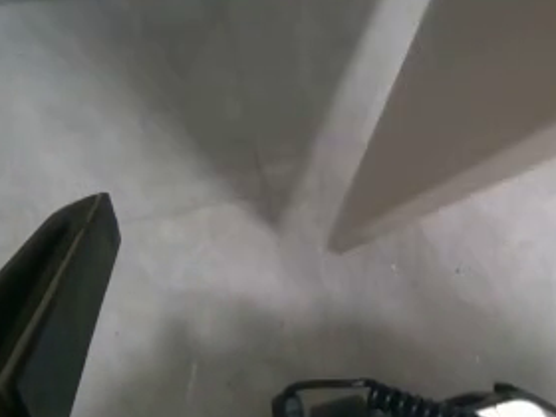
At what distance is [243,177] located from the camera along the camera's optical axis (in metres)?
0.738

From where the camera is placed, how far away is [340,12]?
2.591 feet

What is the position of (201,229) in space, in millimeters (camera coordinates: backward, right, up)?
(-719, -86, -23)

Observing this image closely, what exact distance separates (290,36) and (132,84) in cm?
19.4

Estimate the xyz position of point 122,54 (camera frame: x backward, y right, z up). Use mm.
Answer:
(-736, -175, 171)

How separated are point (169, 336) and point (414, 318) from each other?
0.279 meters

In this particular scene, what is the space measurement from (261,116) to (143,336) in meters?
0.280

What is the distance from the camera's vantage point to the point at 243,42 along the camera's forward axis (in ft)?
2.505

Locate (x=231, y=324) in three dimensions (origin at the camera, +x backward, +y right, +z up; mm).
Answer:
(-706, -53, -127)

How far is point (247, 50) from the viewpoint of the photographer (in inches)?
30.01

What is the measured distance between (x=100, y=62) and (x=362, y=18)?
0.313m

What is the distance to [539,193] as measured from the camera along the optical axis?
31.11 inches

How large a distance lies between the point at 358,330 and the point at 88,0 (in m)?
0.477

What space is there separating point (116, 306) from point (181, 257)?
3.41 inches

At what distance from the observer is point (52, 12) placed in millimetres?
729

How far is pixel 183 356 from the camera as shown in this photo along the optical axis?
69.3cm

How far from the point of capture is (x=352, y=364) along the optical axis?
0.722 m

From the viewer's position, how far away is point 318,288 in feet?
2.392
